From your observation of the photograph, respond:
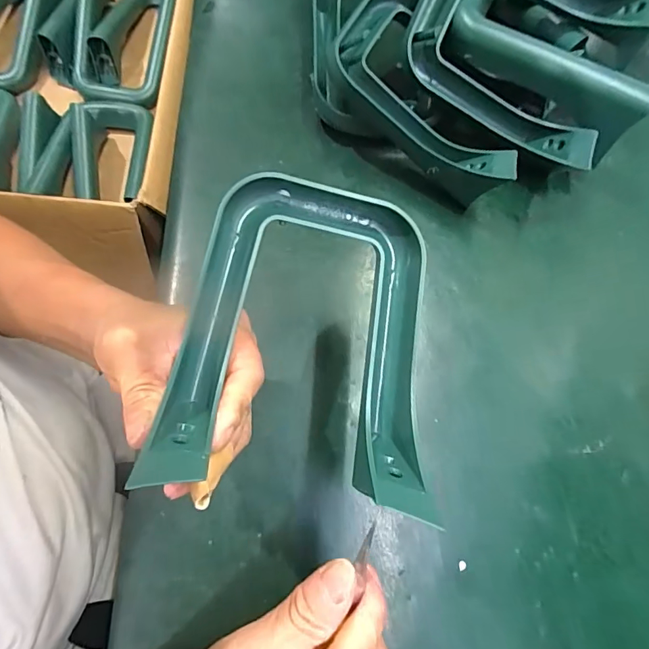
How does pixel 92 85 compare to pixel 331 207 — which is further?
pixel 92 85

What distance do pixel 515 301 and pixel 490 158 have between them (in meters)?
0.109

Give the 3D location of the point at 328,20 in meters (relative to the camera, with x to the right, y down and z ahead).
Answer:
(0.002, -0.273, 0.412)

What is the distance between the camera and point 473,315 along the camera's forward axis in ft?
1.161

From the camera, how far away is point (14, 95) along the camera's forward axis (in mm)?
519

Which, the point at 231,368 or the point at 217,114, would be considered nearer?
the point at 231,368

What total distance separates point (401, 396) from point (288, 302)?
0.436ft

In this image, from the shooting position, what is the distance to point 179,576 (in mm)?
279

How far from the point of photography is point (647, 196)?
398 millimetres

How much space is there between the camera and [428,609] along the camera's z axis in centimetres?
28.8

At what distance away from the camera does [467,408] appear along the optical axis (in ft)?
1.081

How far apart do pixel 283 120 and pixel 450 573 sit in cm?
37.2

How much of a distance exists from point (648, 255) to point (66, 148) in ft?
1.916

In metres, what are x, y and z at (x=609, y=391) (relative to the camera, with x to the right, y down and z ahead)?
(0.210, 0.051, 0.339)

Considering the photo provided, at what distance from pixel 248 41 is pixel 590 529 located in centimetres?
48.3

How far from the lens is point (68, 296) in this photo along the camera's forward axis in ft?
0.867

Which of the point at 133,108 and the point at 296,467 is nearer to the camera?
the point at 296,467

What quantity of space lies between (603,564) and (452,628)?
4.32 inches

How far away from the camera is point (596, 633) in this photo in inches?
11.27

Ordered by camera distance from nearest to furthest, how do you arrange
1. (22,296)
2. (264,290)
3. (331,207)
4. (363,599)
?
(363,599)
(331,207)
(22,296)
(264,290)

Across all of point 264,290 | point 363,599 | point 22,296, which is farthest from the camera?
point 264,290

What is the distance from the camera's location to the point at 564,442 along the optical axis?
0.323m

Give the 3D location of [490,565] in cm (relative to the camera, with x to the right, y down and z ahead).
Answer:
(11.0, 16.1, 29.6)
